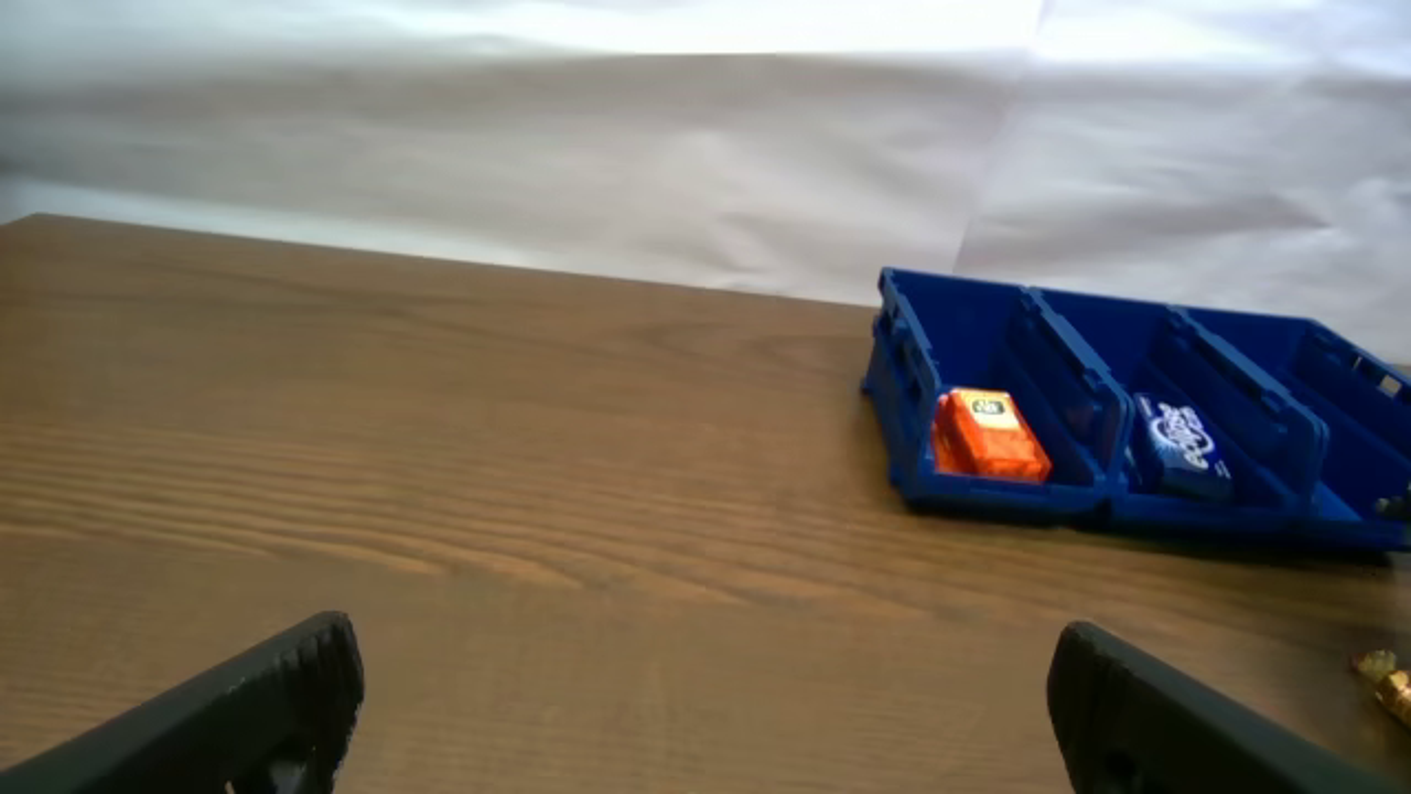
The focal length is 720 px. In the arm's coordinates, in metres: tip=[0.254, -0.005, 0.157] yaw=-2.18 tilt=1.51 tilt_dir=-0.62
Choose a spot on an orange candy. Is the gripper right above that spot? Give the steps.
Orange candy: pixel (991, 435)
Going straight down, the gripper lands: below the picture
Gap right in the picture ≈ 0.157 m
Gap up in the picture ≈ 0.258 m
Picture right, in the arm's axes = (cos(yaw), sin(yaw)) = (cos(-2.18), sin(-2.18)) = (-0.572, -0.820)
Picture up, in the arm's axes = (-sin(yaw), cos(yaw)) = (0.820, -0.572)
Move = gap right * picture right + gap up * picture up = 0.157 * (-0.572, -0.820) + 0.258 * (0.820, -0.572) = (0.122, -0.276) m
New position = tip + move = (0.254, -0.005) + (0.122, -0.276) = (0.376, -0.281) m
Distance to move = sqrt(0.122^2 + (-0.276)^2) = 0.302 m
Lined up (within 0.02 m)? 0.302 >= 0.02, so no
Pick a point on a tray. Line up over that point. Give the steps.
Tray: pixel (905, 365)
Going straight down, the gripper lands: below the picture
Gap right in the picture ≈ 0.117 m
Gap up in the picture ≈ 0.305 m
Picture right, in the arm's axes = (cos(yaw), sin(yaw)) = (cos(-2.18), sin(-2.18)) = (-0.572, -0.820)
Picture up, in the arm's axes = (-sin(yaw), cos(yaw)) = (0.820, -0.572)
Move = gap right * picture right + gap up * picture up = 0.117 * (-0.572, -0.820) + 0.305 * (0.820, -0.572) = (0.183, -0.270) m
New position = tip + move = (0.254, -0.005) + (0.183, -0.270) = (0.437, -0.275) m
Distance to move = sqrt(0.183^2 + (-0.270)^2) = 0.326 m
Already lined up (within 0.02 m)? 0.326 >= 0.02, so no
